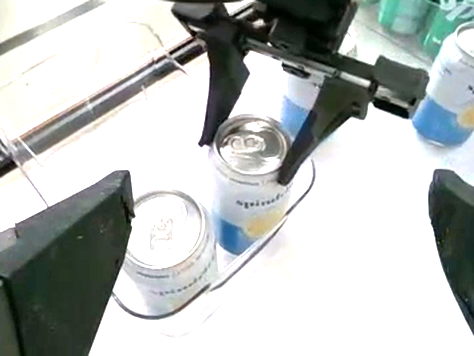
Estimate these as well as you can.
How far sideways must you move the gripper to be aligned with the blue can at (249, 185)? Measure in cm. Left by 0.6 cm
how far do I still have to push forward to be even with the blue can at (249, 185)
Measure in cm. 16.5 cm
